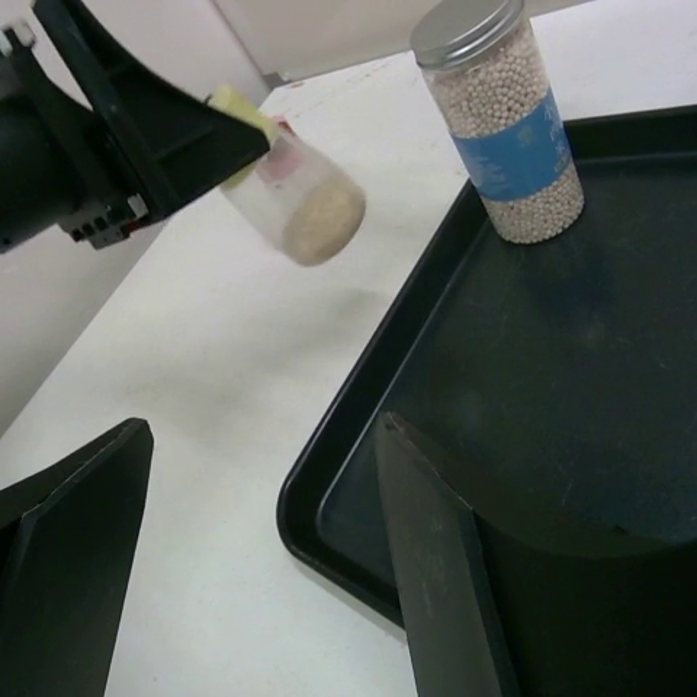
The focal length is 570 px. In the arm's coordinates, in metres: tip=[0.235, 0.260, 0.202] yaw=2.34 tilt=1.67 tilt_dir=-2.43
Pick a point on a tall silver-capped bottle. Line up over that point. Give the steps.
Tall silver-capped bottle: pixel (504, 124)
Going straight down, the gripper lands at: (501, 640)
Error right in the image ≈ 0.103 m
Error up in the image ≈ 0.219 m
Image right, in the arm's axes = (cos(yaw), sin(yaw)) = (cos(2.34), sin(2.34)) = (-0.696, 0.718)
Image up, in the arm's axes = (-sin(yaw), cos(yaw)) = (-0.718, -0.696)
Move = error right × image right + error up × image up = 0.103 × (-0.696, 0.718) + 0.219 × (-0.718, -0.696) = (-0.229, -0.078) m
New position = tip + move = (0.235, 0.260) + (-0.229, -0.078) = (0.006, 0.182) m
Length of the move = √((-0.229)² + (-0.078)²) = 0.242 m
Lined up already (within 0.02 m)? 0.242 ≥ 0.02, so no
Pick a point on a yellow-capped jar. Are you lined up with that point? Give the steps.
Yellow-capped jar: pixel (305, 206)
Going straight down, the gripper lands at: (501, 640)
Error right in the image ≈ -0.010 m
Error up in the image ≈ 0.197 m
Image right, in the arm's axes = (cos(yaw), sin(yaw)) = (cos(2.34), sin(2.34)) = (-0.696, 0.718)
Image up, in the arm's axes = (-sin(yaw), cos(yaw)) = (-0.718, -0.696)
Move = error right × image right + error up × image up = -0.010 × (-0.696, 0.718) + 0.197 × (-0.718, -0.696) = (-0.134, -0.144) m
New position = tip + move = (0.235, 0.260) + (-0.134, -0.144) = (0.101, 0.116) m
Length of the move = √((-0.134)² + (-0.144)²) = 0.197 m
Lined up (within 0.02 m)? 0.197 ≥ 0.02, so no
